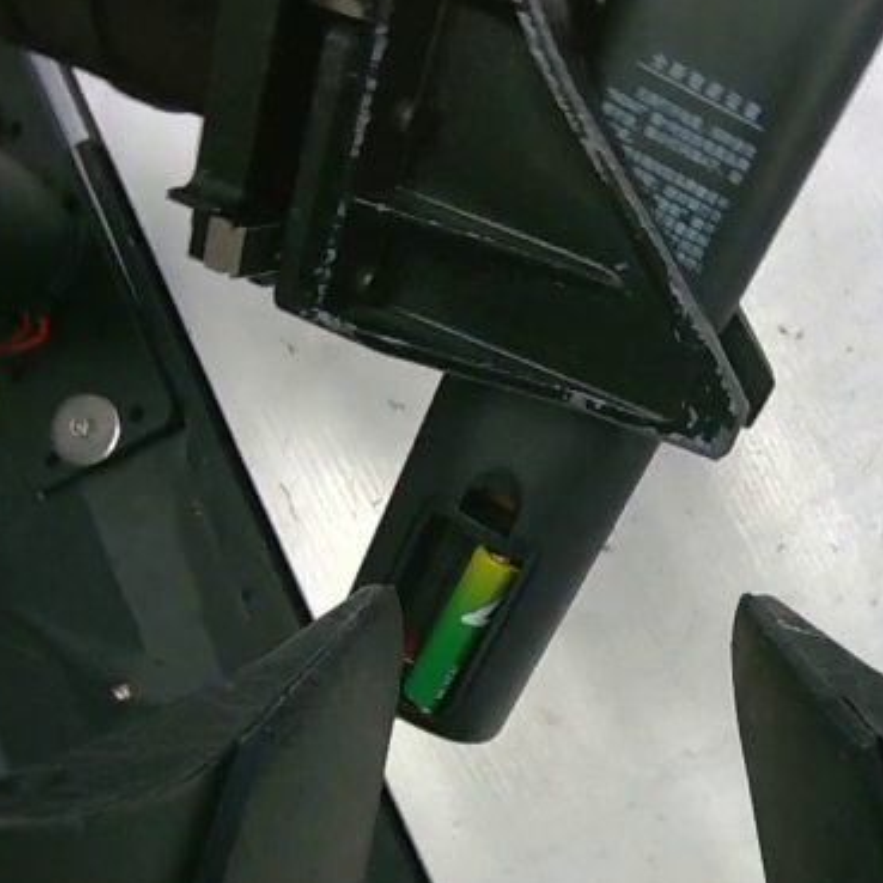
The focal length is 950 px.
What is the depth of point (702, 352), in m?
0.170
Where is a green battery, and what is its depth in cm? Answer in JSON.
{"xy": [486, 577], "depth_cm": 19.3}
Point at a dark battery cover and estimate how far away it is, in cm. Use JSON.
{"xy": [743, 27], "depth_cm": 14.9}
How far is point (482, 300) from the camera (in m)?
0.175
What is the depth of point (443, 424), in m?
0.193
